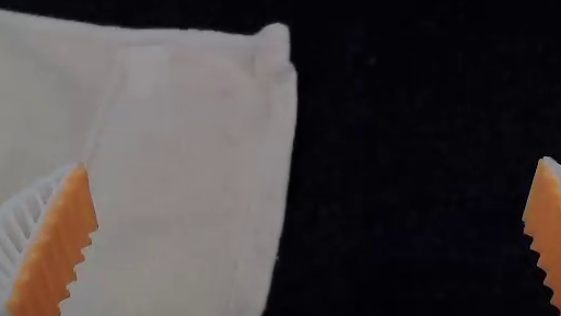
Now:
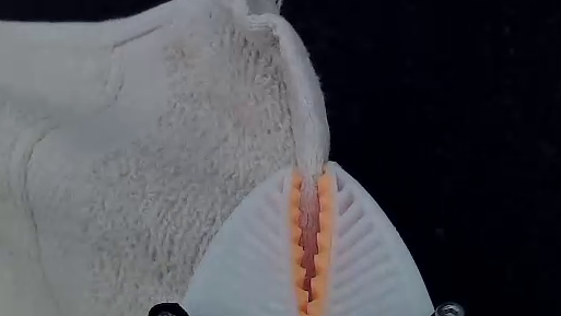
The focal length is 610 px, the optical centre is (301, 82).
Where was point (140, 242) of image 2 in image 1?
hidden
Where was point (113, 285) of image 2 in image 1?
hidden
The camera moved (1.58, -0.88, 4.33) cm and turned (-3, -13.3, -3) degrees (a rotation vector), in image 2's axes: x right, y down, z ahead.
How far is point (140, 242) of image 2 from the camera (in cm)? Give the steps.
In image 1: hidden, so can't triangulate
Depth by eye ≈ 15.3 cm
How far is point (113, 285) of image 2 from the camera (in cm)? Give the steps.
In image 1: hidden, so can't triangulate
Depth by eye ≈ 15.1 cm
